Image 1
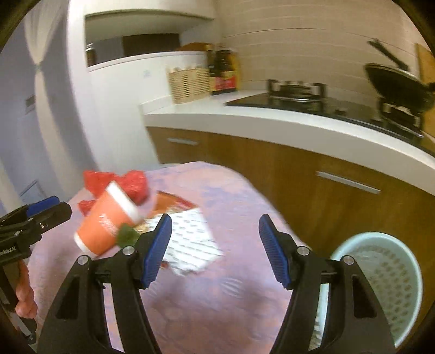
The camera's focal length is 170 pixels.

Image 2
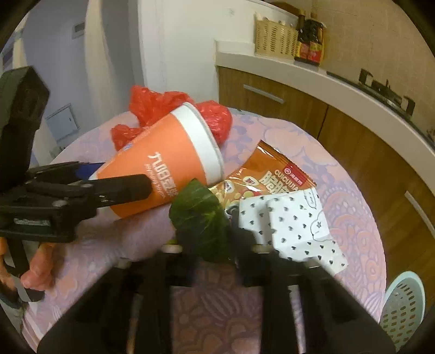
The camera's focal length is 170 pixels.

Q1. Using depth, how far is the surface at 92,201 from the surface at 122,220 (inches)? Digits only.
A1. 3.2

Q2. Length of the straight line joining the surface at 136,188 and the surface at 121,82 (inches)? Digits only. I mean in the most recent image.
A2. 31.4

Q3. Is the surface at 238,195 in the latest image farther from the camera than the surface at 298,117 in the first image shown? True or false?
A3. False.

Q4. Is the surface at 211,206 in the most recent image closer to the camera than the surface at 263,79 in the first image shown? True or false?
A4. True.

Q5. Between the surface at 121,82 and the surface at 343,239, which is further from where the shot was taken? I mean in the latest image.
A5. surface at 121,82

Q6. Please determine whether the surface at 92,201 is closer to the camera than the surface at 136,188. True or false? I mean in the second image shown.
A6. True.

